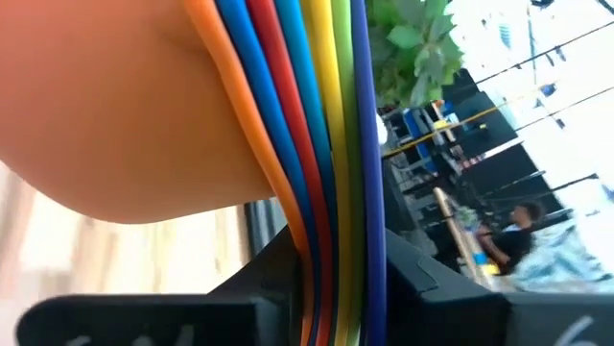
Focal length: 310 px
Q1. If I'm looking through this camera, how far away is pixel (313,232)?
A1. 74 mm

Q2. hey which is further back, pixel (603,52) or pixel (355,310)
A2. Pixel (603,52)

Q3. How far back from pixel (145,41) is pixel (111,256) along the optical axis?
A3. 281 mm

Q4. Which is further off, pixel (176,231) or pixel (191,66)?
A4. Pixel (176,231)

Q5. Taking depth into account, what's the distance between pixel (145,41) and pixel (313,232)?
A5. 57 mm

